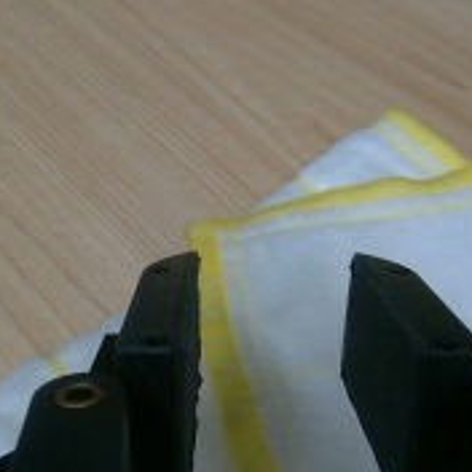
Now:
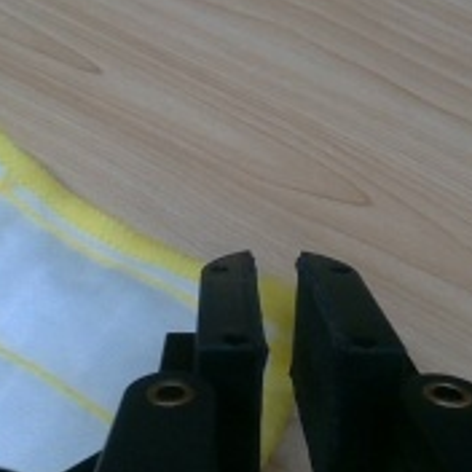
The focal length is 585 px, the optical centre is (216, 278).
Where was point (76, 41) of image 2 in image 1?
[441, 59]
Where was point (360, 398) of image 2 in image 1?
on the gripper
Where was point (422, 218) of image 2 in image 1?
out of view
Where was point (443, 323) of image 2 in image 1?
out of view
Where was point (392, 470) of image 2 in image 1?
on the gripper
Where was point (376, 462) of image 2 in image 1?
on the gripper
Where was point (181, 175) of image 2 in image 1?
out of view
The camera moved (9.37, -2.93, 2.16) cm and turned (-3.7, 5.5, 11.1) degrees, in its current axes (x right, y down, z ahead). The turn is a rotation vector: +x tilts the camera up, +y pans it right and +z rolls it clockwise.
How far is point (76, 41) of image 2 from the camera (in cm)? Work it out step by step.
Match in image 1: (441, 59)
Lens distortion: small
With the camera's turn undone = (441, 59) rotated by (3.7, -5.5, -11.1) degrees = (335, -12)
Shift in x = 335 - 76 = 259 px
Pixels from centre = 335 - 216 = 119 px
Depth = (focal length · move right - pixels from centre · move ahead) / shift = (585 · 9.37 - 119 · 2.16) / 259 = (5481.45 - 257.04) / 259 = 5224.41 / 259 = 20.2 cm
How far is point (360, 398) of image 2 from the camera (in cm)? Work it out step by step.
Match in image 1: it moves with the camera, so can't triangulate
Estimated depth ≈ 7.6 cm
